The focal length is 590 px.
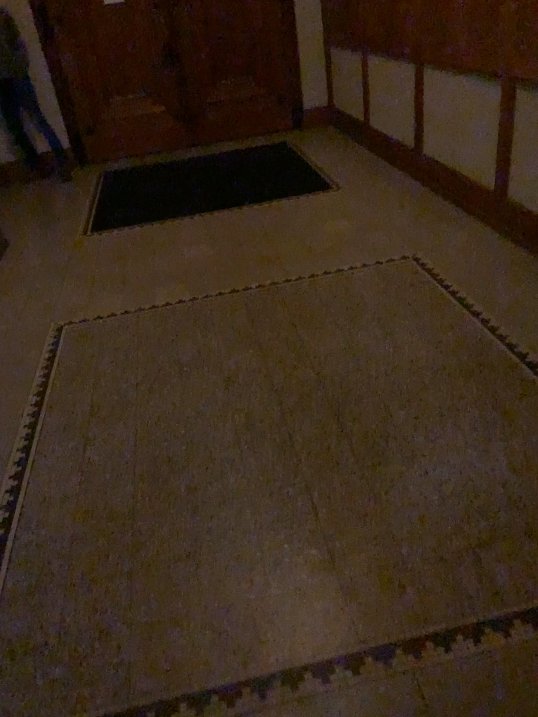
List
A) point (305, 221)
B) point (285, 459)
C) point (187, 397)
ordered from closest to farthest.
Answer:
point (285, 459), point (187, 397), point (305, 221)

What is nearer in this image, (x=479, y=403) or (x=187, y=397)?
(x=479, y=403)

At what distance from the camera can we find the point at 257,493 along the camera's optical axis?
2.03 metres

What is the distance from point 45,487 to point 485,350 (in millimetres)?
1886

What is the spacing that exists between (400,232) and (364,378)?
66.0 inches

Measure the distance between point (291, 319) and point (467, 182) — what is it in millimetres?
1767

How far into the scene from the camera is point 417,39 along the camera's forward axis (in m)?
4.24

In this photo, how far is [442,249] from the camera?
140 inches

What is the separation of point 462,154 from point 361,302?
157 cm

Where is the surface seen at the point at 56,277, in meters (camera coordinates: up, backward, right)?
(0.49, -3.99, -1.42)

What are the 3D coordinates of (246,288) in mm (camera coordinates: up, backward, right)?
(362, -3441, -123)

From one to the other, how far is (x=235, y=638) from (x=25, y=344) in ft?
7.20

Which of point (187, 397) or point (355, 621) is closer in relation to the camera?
point (355, 621)

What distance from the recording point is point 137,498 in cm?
208

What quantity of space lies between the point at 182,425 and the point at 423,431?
945mm

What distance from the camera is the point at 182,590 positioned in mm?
1730

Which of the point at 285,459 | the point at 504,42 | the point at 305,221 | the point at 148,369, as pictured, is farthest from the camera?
the point at 305,221

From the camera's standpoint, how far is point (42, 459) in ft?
7.70

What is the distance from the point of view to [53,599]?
1.76m

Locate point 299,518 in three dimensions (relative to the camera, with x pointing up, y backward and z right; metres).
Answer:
(-0.54, -1.91, 0.10)

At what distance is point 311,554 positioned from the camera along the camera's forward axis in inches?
70.1

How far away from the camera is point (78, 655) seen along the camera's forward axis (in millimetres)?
1595

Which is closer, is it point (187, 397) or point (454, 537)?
point (454, 537)
